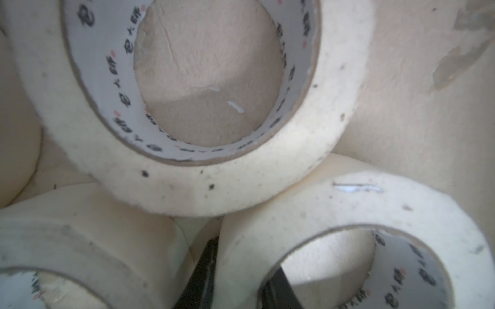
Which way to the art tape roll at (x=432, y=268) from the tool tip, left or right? right
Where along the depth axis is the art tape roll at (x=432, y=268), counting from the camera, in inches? 2.7 inches
